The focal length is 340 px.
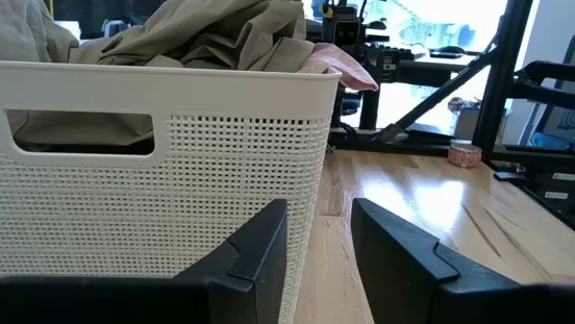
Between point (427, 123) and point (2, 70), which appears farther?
point (427, 123)

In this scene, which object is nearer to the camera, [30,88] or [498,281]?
[498,281]

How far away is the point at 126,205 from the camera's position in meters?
0.20

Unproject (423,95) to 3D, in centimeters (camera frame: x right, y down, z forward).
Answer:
(45.3, -22.3, 112.8)

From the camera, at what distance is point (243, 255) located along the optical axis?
0.07m

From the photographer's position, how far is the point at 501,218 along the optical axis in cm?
57.7

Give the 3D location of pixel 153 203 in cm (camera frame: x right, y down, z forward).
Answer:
(-8.2, 2.5, 20.3)

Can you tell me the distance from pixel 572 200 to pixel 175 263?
1015 millimetres

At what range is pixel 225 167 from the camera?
0.20m

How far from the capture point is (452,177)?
754 mm

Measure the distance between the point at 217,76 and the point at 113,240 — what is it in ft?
0.42

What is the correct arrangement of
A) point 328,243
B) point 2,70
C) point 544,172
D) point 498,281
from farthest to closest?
point 544,172
point 328,243
point 2,70
point 498,281

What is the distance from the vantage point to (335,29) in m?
0.57

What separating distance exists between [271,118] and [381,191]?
20.72 inches

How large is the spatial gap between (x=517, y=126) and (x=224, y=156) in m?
2.48

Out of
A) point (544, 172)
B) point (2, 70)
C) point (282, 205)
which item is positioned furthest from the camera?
point (544, 172)

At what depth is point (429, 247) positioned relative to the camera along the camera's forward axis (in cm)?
7.1

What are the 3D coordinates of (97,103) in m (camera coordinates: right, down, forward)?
(-0.097, -0.030, 0.168)

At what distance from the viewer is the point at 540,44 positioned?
3050 mm

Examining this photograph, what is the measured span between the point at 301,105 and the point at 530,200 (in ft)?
2.17

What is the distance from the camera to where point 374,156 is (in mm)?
879

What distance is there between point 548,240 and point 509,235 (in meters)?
0.05

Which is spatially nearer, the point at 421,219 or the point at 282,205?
the point at 282,205
